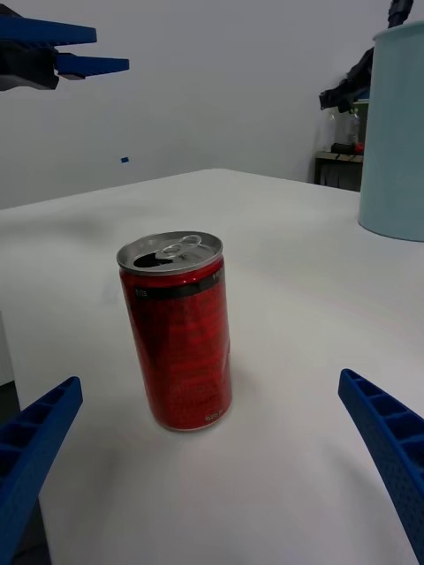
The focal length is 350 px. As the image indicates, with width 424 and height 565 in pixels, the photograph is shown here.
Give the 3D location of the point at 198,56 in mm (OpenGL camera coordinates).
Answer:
(-41, 911, -1367)

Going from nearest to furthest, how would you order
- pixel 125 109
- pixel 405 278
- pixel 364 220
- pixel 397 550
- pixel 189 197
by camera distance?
pixel 397 550 < pixel 405 278 < pixel 364 220 < pixel 189 197 < pixel 125 109

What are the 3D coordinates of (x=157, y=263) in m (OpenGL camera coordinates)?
(-0.024, 0.010, -0.161)

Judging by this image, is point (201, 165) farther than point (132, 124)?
Yes

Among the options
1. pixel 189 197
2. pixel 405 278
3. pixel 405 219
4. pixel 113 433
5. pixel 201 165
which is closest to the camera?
pixel 113 433

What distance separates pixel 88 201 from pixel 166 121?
814 millimetres

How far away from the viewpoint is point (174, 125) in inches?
55.66

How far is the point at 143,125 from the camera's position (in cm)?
134.7

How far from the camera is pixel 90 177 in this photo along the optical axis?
1.309 m

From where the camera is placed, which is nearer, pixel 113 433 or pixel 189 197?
pixel 113 433

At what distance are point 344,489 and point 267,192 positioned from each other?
59.5cm

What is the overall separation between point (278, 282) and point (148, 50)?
1.287 m

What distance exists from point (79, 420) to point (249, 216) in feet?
1.382

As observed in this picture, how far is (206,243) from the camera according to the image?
0.568 feet

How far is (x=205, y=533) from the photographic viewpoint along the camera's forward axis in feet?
0.488

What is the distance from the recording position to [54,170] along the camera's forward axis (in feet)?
4.045

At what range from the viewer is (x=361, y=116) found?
176.7 centimetres

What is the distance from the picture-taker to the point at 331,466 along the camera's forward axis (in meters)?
0.172

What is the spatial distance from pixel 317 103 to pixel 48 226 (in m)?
1.676

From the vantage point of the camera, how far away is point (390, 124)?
1.265 ft

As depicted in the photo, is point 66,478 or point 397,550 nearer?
point 397,550

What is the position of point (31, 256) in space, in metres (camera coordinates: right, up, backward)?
(-0.244, 0.040, -0.475)

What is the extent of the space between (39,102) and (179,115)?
0.529m
